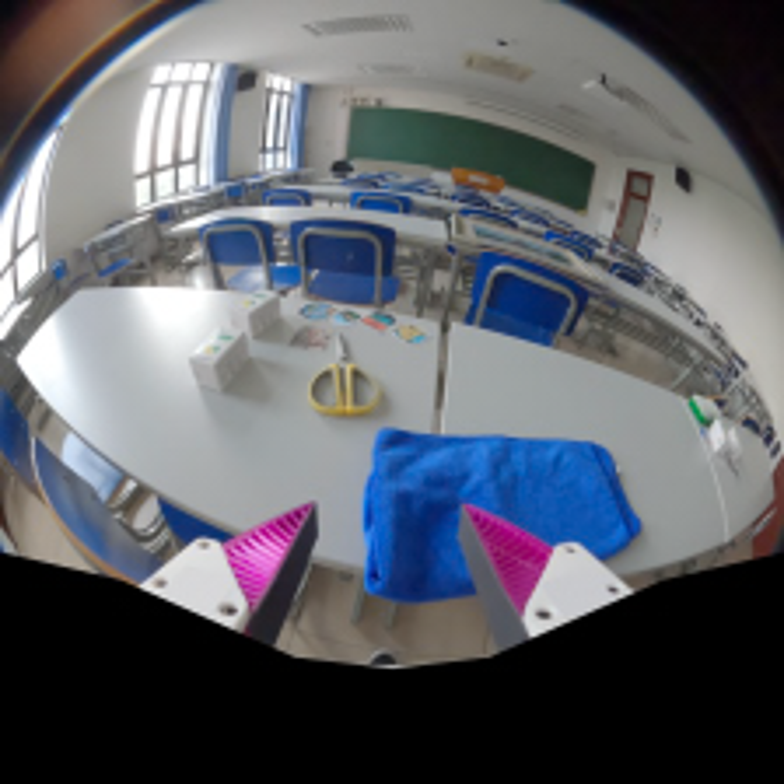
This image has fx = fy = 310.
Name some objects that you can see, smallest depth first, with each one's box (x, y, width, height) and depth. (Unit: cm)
- blue towel: [364, 430, 276, 172]; 25.4 cm
- white box: [189, 329, 59, 63]; 31.3 cm
- yellow scissors: [308, 336, 74, 80]; 37.1 cm
- white box: [231, 290, 49, 50]; 40.0 cm
- blue chair: [466, 252, 122, 94]; 89.3 cm
- blue chair: [200, 217, 101, 73]; 96.4 cm
- blue chair: [290, 220, 109, 88]; 101.6 cm
- blue chair: [262, 189, 50, 17]; 157.4 cm
- blue chair: [609, 262, 35, 25]; 157.9 cm
- blue chair: [350, 192, 63, 22]; 167.5 cm
- green chalkboard: [346, 108, 249, 102]; 468.7 cm

